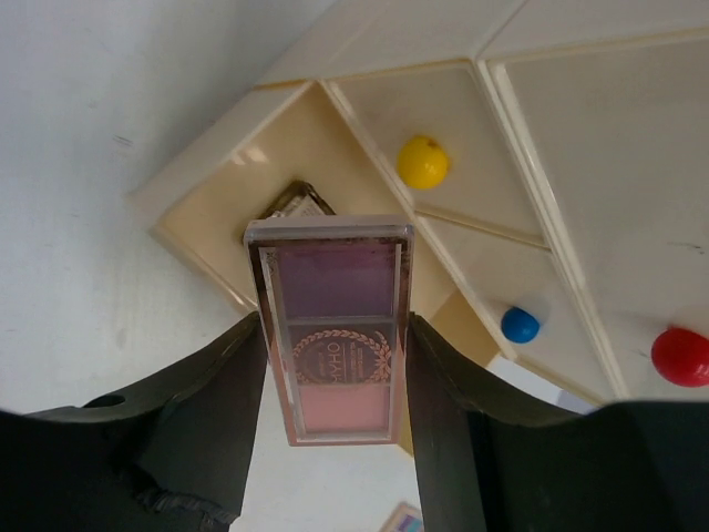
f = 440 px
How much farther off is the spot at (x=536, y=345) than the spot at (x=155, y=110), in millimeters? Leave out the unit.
48
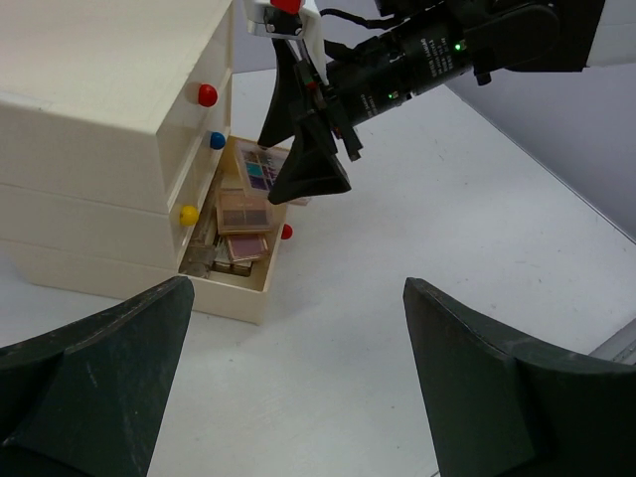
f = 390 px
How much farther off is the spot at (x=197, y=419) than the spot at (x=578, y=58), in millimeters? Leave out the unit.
111
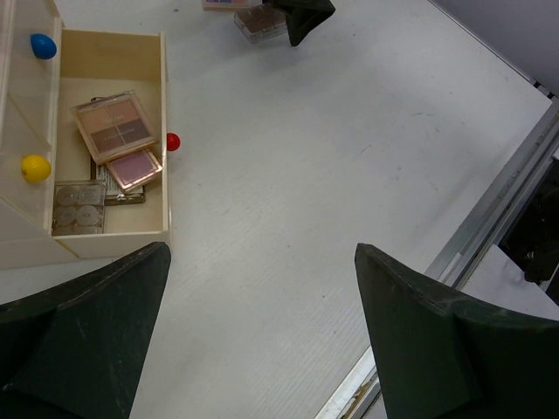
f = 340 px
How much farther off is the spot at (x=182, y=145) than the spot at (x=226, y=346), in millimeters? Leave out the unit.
70
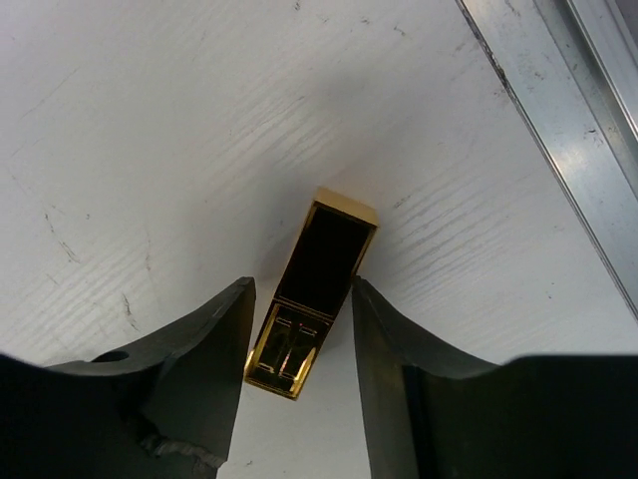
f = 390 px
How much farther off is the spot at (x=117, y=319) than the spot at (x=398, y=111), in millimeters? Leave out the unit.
31
